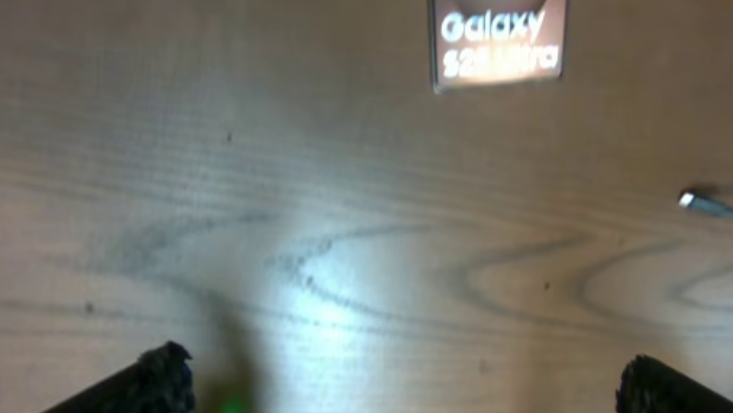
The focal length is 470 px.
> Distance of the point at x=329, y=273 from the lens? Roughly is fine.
31 cm
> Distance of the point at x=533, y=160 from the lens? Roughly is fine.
30 cm
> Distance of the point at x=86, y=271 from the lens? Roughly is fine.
28 cm
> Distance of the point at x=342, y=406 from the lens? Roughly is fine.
35 cm
